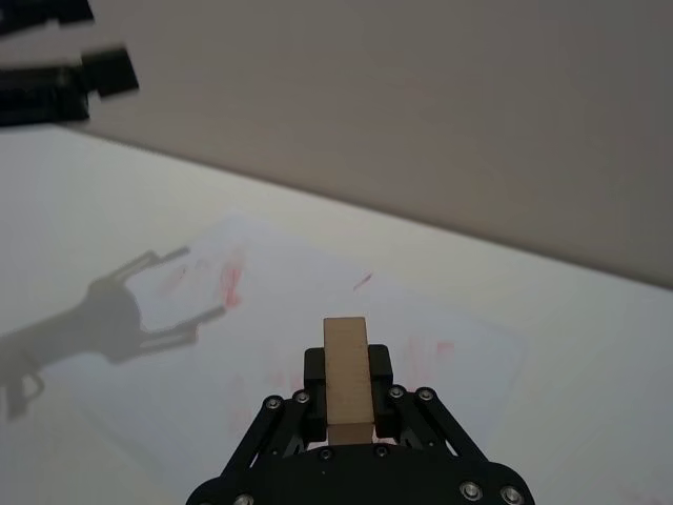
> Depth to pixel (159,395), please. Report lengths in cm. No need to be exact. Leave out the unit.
27
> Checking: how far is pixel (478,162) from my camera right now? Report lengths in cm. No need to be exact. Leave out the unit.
37
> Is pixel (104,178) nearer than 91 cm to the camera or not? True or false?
true
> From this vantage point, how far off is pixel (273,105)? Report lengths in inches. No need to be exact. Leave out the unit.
17
